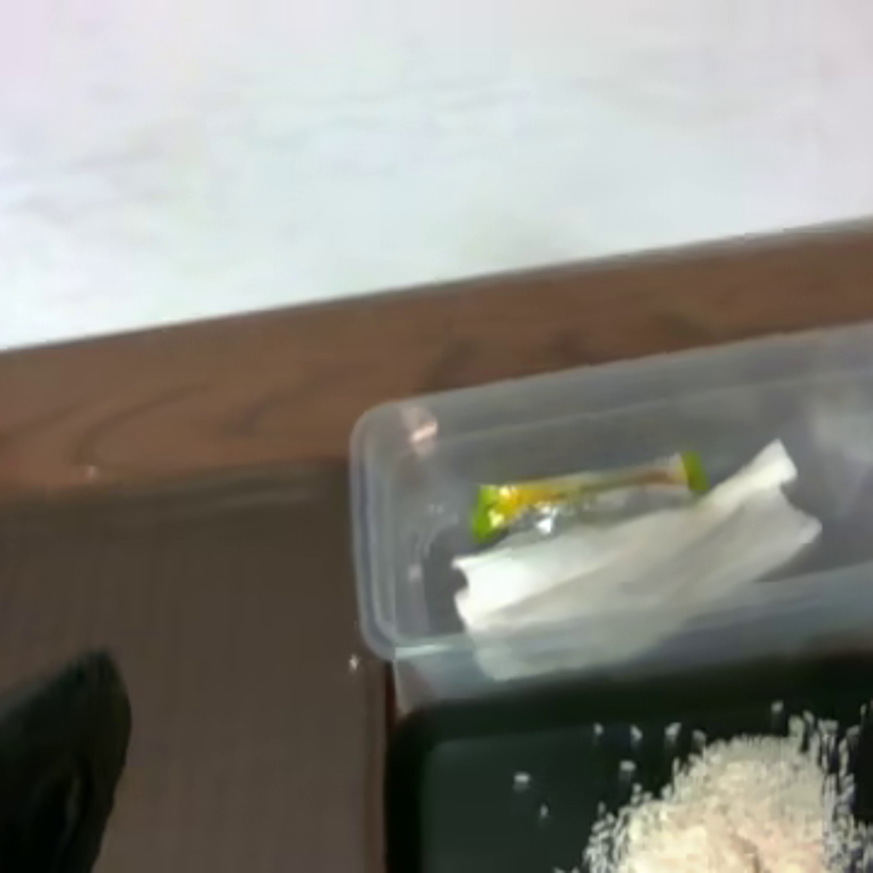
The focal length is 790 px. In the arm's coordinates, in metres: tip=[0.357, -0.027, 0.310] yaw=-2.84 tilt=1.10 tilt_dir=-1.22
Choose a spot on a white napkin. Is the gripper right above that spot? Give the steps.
White napkin: at (622, 571)
Spot straight below the gripper: below the image
Gap right in the image: about 0.035 m
Gap up in the image: about 0.178 m
Image right, in the arm's axes = (cos(yaw), sin(yaw)) = (cos(-2.84), sin(-2.84)) = (-0.955, -0.297)
Image up, in the arm's axes = (-sin(yaw), cos(yaw)) = (0.297, -0.955)
Move = gap right * image right + gap up * image up = 0.035 * (-0.955, -0.297) + 0.178 * (0.297, -0.955) = (0.019, -0.180) m
New position = tip + move = (0.357, -0.027) + (0.019, -0.180) = (0.376, -0.207) m
Length of the move = sqrt(0.019^2 + (-0.180)^2) = 0.181 m
Lined up (within 0.02 m)? 0.181 >= 0.02, so no
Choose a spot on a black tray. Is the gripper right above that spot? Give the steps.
Black tray: at (488, 774)
Spot straight below the gripper: below the image
Gap right in the image: about -0.038 m
Gap up in the image: about 0.077 m
Image right, in the arm's axes = (cos(yaw), sin(yaw)) = (cos(-2.84), sin(-2.84)) = (-0.955, -0.297)
Image up, in the arm's axes = (-sin(yaw), cos(yaw)) = (0.297, -0.955)
Move = gap right * image right + gap up * image up = -0.038 * (-0.955, -0.297) + 0.077 * (0.297, -0.955) = (0.059, -0.062) m
New position = tip + move = (0.357, -0.027) + (0.059, -0.062) = (0.416, -0.089) m
Length of the move = sqrt(0.059^2 + (-0.062)^2) = 0.086 m
Lined up (within 0.02 m)? 0.086 >= 0.02, so no
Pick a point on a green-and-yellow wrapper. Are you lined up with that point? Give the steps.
Green-and-yellow wrapper: at (583, 498)
Spot straight below the gripper: below the image
Gap right in the image: about 0.017 m
Gap up in the image: about 0.216 m
Image right, in the arm's axes = (cos(yaw), sin(yaw)) = (cos(-2.84), sin(-2.84)) = (-0.955, -0.297)
Image up, in the arm's axes = (-sin(yaw), cos(yaw)) = (0.297, -0.955)
Move = gap right * image right + gap up * image up = 0.017 * (-0.955, -0.297) + 0.216 * (0.297, -0.955) = (0.048, -0.211) m
New position = tip + move = (0.357, -0.027) + (0.048, -0.211) = (0.405, -0.238) m
Length of the move = sqrt(0.048^2 + (-0.211)^2) = 0.216 m
Lined up (within 0.02 m)? 0.216 >= 0.02, so no
